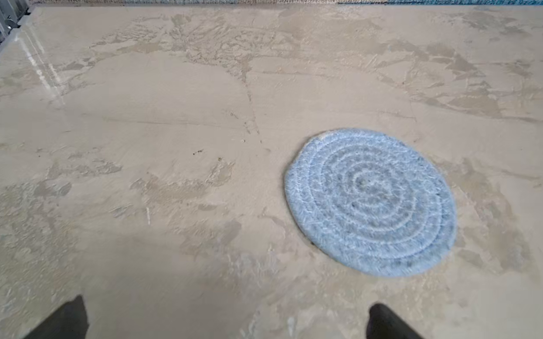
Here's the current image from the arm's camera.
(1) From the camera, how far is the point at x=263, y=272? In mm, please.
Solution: 176
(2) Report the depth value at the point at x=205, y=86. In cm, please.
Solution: 25.9
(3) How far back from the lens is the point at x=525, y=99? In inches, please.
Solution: 11.5
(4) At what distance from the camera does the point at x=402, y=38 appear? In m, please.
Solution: 0.333
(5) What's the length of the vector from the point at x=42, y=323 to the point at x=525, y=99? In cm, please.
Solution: 37.0
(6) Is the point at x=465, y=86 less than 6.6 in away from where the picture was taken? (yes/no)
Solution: no
